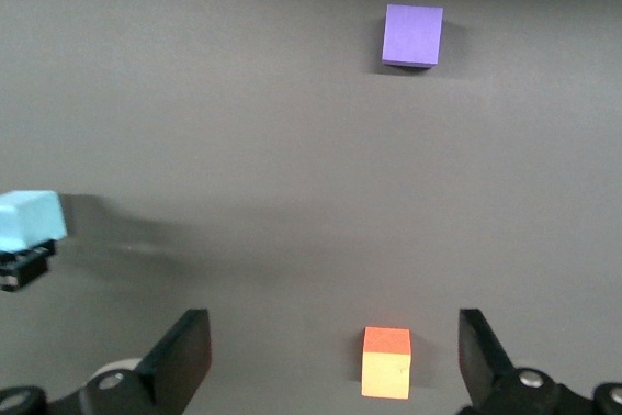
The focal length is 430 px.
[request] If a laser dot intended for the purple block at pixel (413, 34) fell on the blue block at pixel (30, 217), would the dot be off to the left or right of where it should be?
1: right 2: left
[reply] 2
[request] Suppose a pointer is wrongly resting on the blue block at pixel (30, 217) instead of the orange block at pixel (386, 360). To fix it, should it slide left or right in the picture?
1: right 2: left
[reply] 1
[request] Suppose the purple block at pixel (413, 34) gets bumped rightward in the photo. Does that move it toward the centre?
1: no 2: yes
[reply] 1
